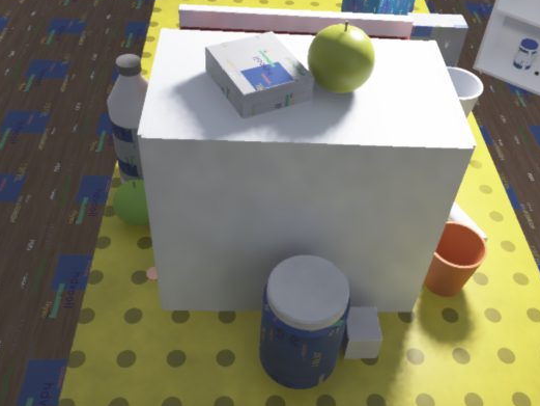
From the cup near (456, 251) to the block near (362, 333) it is 0.188 metres.
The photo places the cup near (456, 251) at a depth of 0.764 metres.
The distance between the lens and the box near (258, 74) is 0.551 metres.
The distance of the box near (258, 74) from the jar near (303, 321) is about 0.237 metres.
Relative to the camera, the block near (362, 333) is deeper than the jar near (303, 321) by 0.100 metres.
